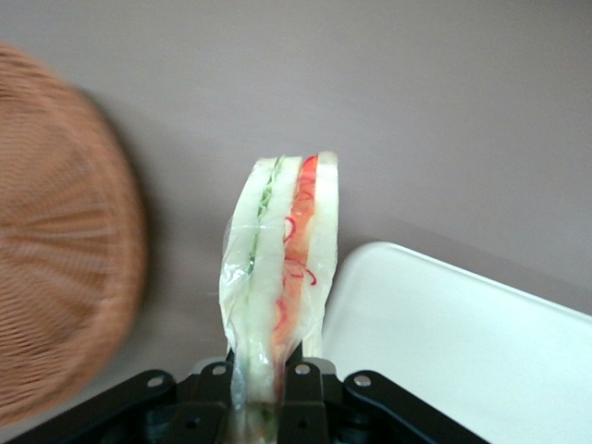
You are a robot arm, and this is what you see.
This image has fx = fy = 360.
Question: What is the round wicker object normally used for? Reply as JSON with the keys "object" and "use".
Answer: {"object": "wicker basket", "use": "holding or serving things such as bread or fruit"}

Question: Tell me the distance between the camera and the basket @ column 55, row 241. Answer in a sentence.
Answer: The estimated depth of the basket @ column 55, row 241 from the camera is 11.6in.

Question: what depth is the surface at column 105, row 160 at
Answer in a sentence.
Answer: From the lens, the surface at column 105, row 160 is about 9.6in away.

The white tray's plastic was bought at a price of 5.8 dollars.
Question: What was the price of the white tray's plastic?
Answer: The price was 5.8 dollars.

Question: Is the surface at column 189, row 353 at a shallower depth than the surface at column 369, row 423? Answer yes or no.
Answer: no

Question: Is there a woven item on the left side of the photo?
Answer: Yes, there is.

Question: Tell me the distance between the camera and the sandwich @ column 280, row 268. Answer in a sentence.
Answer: From the viewpoint of this photo, the sandwich @ column 280, row 268 is 5.4in away.

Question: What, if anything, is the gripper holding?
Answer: The gripper is holding a sandwich in clear plastic wrapping.

